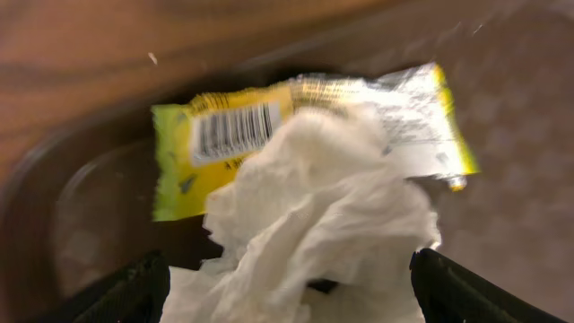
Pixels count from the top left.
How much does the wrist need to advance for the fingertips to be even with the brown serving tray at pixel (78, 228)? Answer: around 27 mm
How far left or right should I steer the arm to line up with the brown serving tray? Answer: 89 mm left
